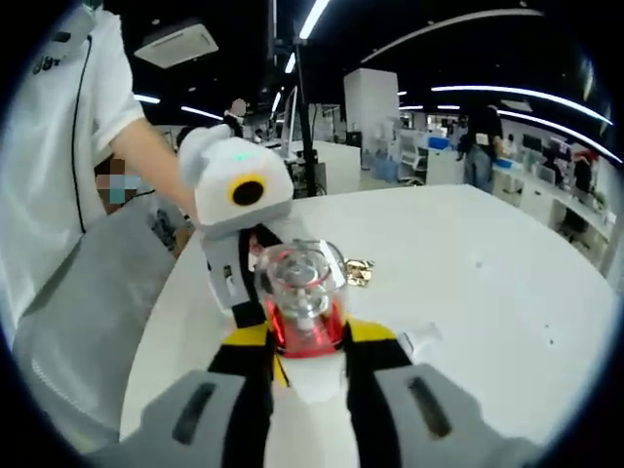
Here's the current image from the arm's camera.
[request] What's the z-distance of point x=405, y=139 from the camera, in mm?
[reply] about 2915 mm
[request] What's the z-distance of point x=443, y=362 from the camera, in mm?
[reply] about 161 mm
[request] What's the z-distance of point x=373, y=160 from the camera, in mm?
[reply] about 3536 mm
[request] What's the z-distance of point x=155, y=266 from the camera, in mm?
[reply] about 327 mm
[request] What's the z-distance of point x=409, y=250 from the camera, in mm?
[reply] about 367 mm
